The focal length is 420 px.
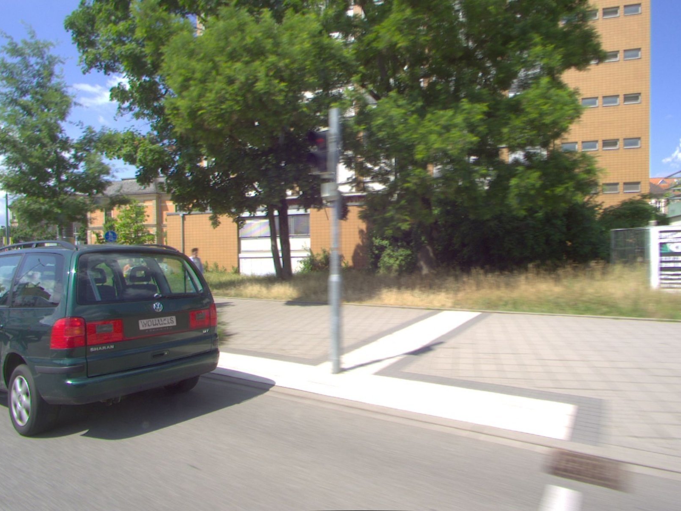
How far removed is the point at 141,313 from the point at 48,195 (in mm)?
9456

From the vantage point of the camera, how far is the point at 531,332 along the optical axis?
7.58 metres

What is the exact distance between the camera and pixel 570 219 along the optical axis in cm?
1853

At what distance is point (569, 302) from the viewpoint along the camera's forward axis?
32.2 feet

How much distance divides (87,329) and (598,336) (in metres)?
7.58

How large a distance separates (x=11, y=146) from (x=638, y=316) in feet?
45.8

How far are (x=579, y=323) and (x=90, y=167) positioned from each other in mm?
11356

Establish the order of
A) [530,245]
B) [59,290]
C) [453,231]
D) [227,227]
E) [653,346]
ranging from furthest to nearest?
[227,227] → [453,231] → [530,245] → [653,346] → [59,290]

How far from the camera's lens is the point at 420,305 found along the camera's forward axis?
11.6 metres

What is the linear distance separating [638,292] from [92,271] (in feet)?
34.9

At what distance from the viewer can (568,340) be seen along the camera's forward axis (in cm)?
695

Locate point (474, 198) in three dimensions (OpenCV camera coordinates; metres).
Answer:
(4.29, -1.76, 13.19)

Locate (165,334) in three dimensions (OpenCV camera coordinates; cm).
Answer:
(-158, 68, 384)

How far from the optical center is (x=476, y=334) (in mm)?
7784

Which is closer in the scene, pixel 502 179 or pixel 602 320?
pixel 602 320

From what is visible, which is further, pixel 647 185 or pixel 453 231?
pixel 647 185

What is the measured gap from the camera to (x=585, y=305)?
9.53 m

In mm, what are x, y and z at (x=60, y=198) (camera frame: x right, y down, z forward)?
(-6345, -1241, 9812)

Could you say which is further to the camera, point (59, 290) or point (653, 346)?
point (653, 346)

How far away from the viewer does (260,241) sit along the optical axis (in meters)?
31.0

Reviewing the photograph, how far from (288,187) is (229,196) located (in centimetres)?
523

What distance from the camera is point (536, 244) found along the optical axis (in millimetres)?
18026

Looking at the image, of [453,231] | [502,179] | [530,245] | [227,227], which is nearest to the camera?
[502,179]
